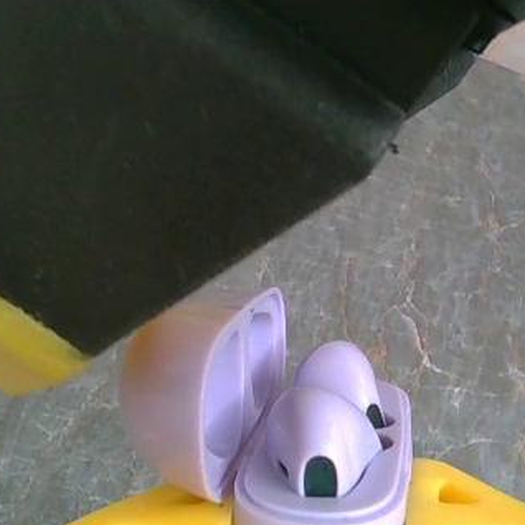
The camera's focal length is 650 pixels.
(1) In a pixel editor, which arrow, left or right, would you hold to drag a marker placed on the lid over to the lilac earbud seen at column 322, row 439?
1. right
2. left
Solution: 1.
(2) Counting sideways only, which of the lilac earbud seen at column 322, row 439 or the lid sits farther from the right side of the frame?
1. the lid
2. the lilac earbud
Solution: 1.
